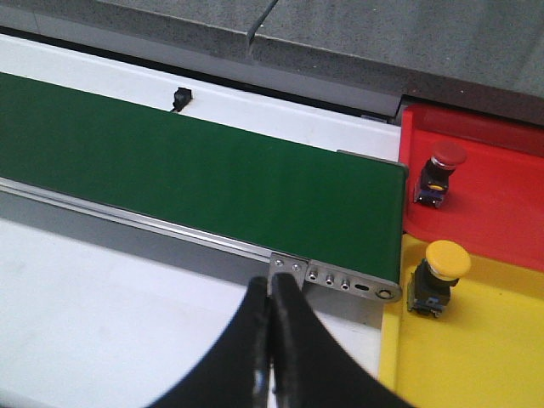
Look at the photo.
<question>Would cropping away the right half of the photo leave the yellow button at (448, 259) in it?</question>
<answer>no</answer>
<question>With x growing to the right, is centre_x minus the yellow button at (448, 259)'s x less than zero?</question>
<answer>yes</answer>
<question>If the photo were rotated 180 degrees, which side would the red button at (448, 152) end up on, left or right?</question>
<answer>left</answer>
